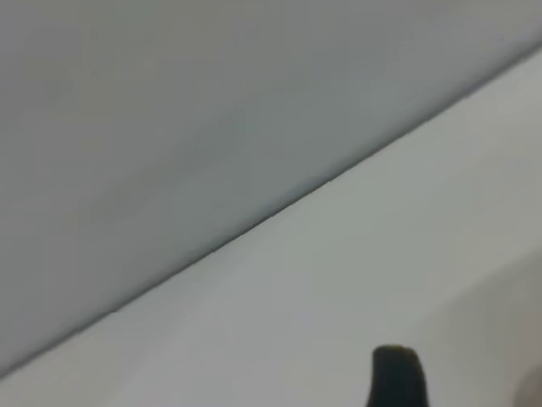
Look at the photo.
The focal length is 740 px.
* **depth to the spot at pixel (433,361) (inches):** 23.6
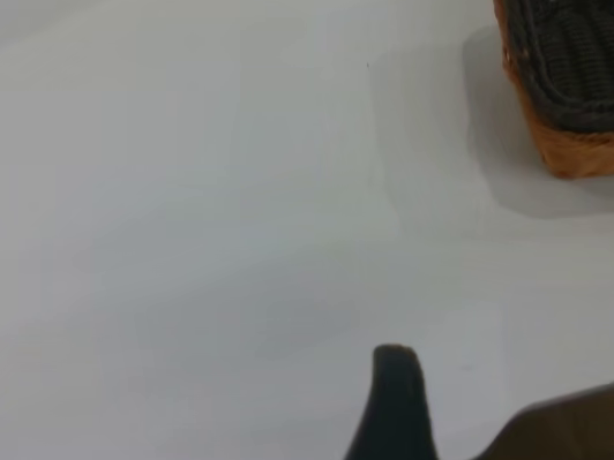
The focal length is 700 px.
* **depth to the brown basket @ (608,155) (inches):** 19.8
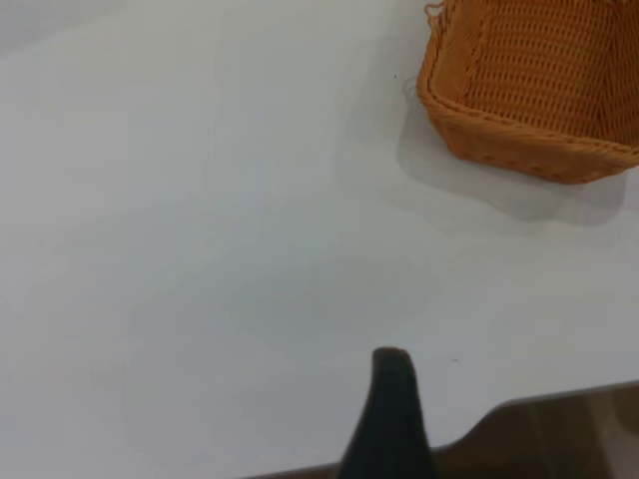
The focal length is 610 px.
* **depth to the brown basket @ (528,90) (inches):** 23.0
